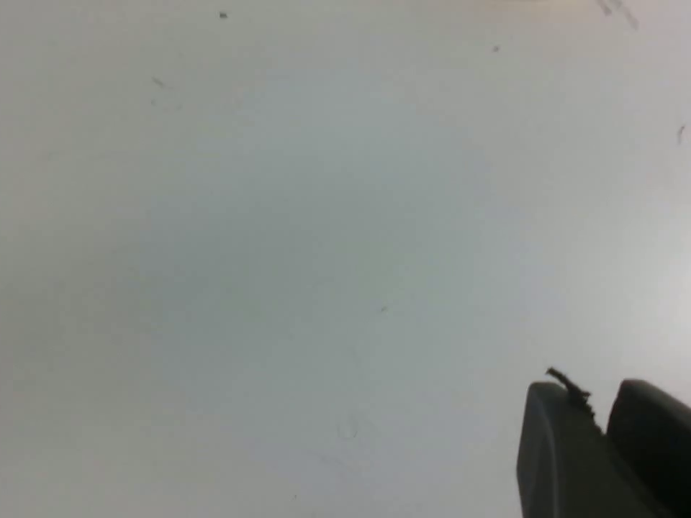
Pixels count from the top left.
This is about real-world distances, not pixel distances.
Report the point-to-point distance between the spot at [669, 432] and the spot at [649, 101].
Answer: ~43.0 cm.
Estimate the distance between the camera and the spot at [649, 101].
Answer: ~46.9 cm.
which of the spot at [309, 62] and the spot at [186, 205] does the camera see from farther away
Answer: The spot at [309, 62].
